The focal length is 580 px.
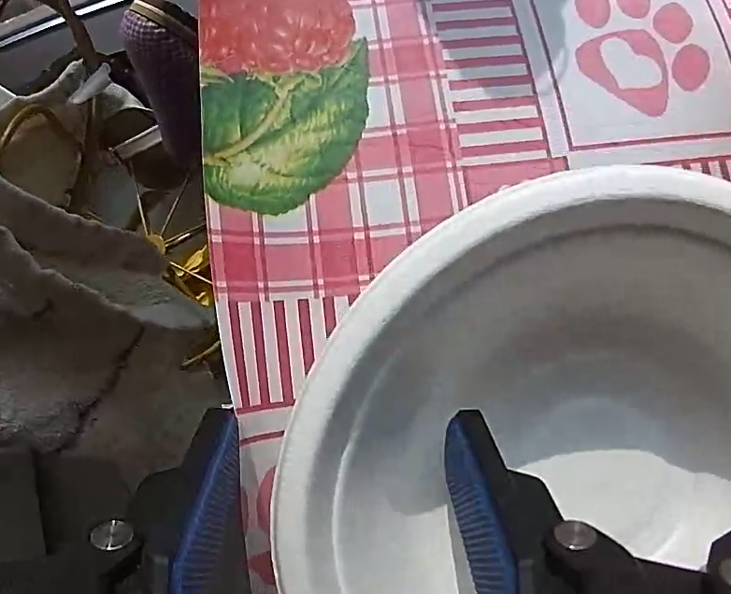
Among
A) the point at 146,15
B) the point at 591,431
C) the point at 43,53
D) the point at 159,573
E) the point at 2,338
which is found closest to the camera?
the point at 159,573

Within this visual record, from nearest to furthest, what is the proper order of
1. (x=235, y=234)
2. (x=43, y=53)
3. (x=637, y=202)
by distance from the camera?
1. (x=637, y=202)
2. (x=235, y=234)
3. (x=43, y=53)

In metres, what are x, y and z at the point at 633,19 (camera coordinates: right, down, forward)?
(0.082, -0.083, 0.145)

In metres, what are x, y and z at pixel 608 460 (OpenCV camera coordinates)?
(0.058, 0.039, 0.124)

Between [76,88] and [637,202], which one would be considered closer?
[637,202]

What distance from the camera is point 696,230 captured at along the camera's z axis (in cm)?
10.4

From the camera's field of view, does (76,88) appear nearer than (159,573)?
No

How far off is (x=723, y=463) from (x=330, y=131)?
5.23 inches

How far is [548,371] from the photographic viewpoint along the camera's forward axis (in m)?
0.12

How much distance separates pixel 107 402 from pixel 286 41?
0.718ft

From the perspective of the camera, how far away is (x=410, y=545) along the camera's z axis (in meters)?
0.12

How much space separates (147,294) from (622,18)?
238 mm

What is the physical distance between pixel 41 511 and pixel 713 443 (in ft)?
2.91

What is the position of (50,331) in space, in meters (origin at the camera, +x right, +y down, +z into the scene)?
(-0.143, 0.016, 0.233)

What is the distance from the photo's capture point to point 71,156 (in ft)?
0.78

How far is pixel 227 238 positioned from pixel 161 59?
38.1 cm

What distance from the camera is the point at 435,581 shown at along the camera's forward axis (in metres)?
0.12

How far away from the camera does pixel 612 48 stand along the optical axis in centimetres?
14.5

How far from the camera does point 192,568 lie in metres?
0.07

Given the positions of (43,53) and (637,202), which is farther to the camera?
(43,53)

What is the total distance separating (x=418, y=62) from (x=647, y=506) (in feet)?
0.43

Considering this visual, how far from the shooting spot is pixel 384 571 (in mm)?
111

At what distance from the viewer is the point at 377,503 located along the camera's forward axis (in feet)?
0.37
